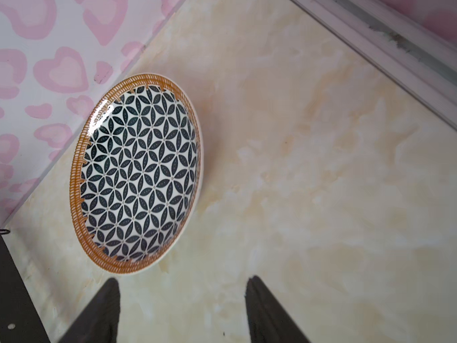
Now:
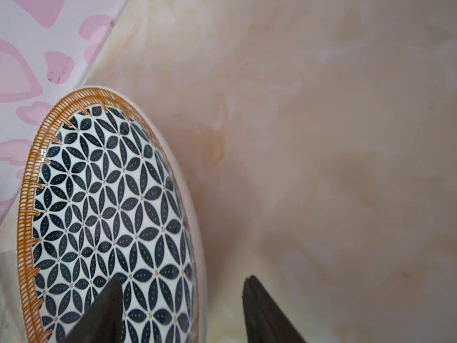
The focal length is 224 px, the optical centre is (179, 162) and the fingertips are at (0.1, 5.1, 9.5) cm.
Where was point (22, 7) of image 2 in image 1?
[92, 32]
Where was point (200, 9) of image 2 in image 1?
[202, 41]
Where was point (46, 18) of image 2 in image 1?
[104, 40]
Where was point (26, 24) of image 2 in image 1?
[92, 42]
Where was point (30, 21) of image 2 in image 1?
[94, 41]
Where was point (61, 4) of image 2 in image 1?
[115, 32]
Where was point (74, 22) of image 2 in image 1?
[120, 44]
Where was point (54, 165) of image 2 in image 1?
[102, 129]
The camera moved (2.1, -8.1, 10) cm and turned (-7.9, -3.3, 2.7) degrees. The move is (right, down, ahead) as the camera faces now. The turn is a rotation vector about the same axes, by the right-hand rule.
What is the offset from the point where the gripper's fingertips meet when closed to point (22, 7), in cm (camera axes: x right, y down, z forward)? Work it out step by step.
Same point in image 1: (92, 32)
Lens distortion: small
Corrected for the turn = (92, 32) rotated by (7.9, 3.3, -2.7) degrees = (92, -5)
Disparity in x = 92 − 22 = 70 px
Pixels from centre = 92 − 179 = -87 px
Depth = (focal length × move right − pixels from centre × move ahead) / disparity = (224 × 2.1 − (-87) × 10) / 70 = (470.4 − (-870)) / 70 = 1340.4 / 70 = 19.1 cm
Right of the camera ≈ -13.4 cm
Down from the camera ≈ -12.4 cm
Offset = (right, down, depth) − fingertips = (-13.4, -12.4, 19.1) − (0.1, 5.1, 9.5) = (-13.5, -17.5, 9.6) cm
Would closing now pinch that exact spot? no
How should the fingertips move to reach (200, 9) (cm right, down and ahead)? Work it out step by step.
Same point in image 1: (202, 41)
Lens distortion: small, but non-square pixels can throw off triangulation
Estimated depth ≈ 13.9 cm
Right of the camera ≈ 1.3 cm
Down from the camera ≈ -8.8 cm
Offset = (right, down, depth) − fingertips = (1.3, -8.8, 13.9) − (0.1, 5.1, 9.5) = (1.2, -13.9, 4.4) cm
Would closing now pinch that exact spot? no
